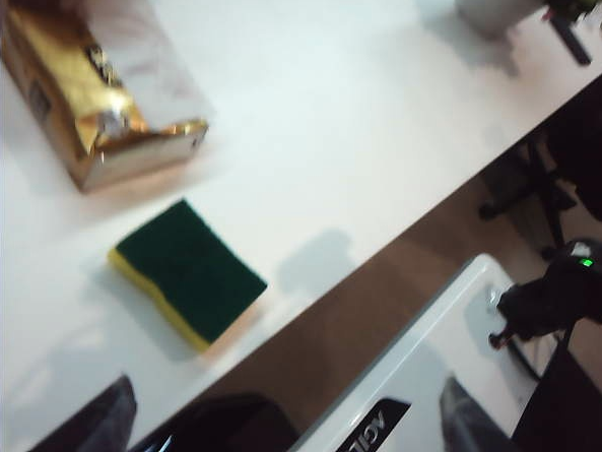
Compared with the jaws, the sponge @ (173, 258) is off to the left.
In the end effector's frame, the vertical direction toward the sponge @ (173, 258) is down.
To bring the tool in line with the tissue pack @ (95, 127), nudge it left.
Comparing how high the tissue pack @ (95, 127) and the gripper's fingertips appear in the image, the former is higher.
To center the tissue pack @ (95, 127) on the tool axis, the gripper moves 16.1 centimetres to the left and 2.9 centimetres down.
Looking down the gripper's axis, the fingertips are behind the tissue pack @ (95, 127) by 25.0 centimetres.
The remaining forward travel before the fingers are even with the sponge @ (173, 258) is 22.0 centimetres.
